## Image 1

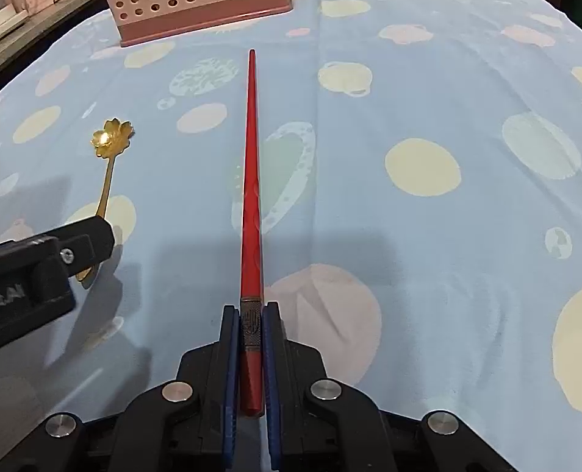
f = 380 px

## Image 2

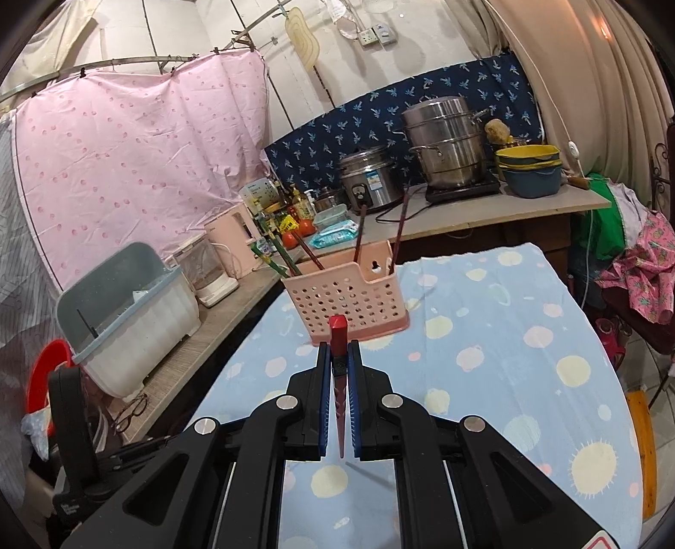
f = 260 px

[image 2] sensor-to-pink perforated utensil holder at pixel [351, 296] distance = 42.8cm
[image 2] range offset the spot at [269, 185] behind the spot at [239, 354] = 90.1cm
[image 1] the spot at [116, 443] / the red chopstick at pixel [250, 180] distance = 12.5cm
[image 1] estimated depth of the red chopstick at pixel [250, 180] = 16.3cm
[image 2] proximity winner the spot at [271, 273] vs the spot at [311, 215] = The spot at [271, 273]
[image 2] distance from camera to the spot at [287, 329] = 57.2cm
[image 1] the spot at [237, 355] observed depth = 9.4cm
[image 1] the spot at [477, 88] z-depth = 19.0cm
